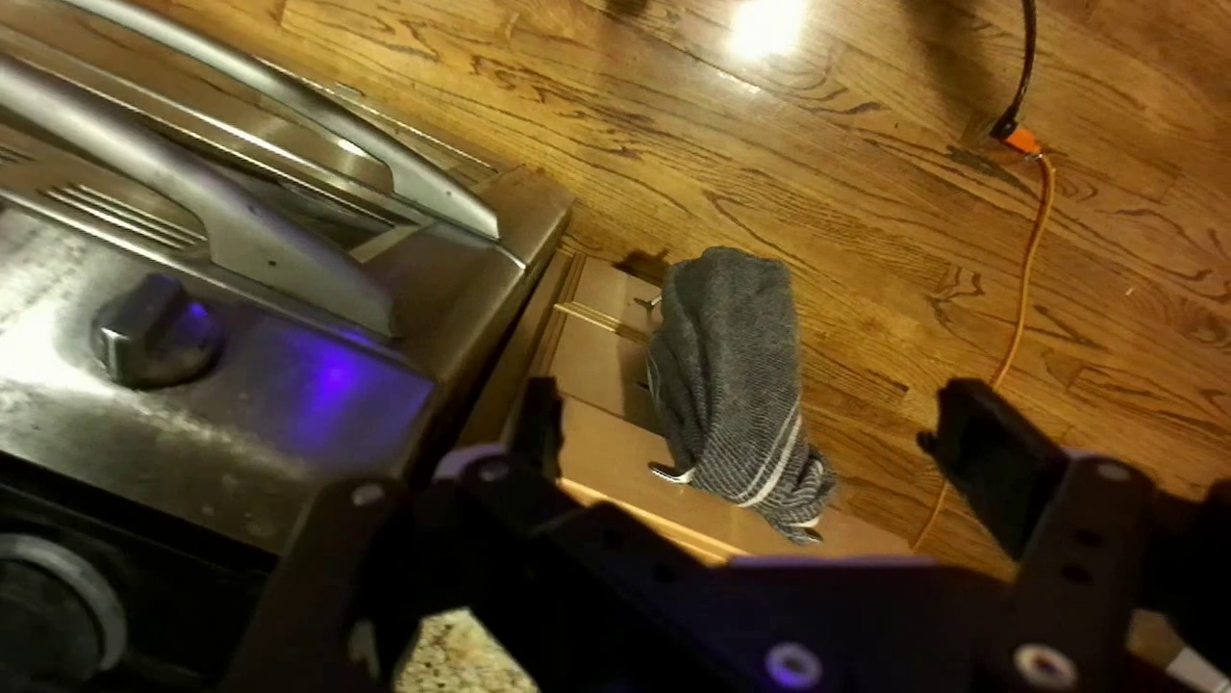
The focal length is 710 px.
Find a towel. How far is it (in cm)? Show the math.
Pixel: (727, 357)
Opposite edges: (658, 418), (801, 386)
Apparent size = √((801 - 658)² + (418 - 386)²) = 147 px
Real size ≈ 11.4 cm
Depth = focal length × real size / apparent size = 710 × 11.4 / 147 = 55.1 cm
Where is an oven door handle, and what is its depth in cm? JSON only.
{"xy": [125, 145], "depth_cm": 35.7}
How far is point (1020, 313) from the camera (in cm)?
126.0
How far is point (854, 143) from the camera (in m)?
1.17
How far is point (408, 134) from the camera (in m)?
1.12
